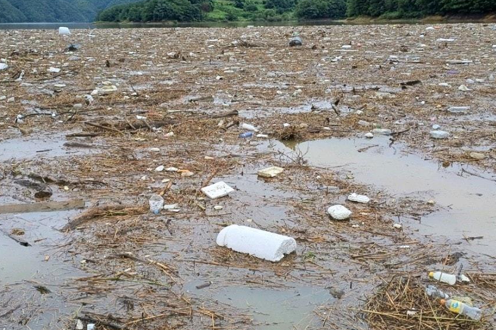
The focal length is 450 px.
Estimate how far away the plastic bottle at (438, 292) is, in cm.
224.4
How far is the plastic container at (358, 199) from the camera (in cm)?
336.2
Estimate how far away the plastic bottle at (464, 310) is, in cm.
210.0
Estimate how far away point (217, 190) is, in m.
3.523
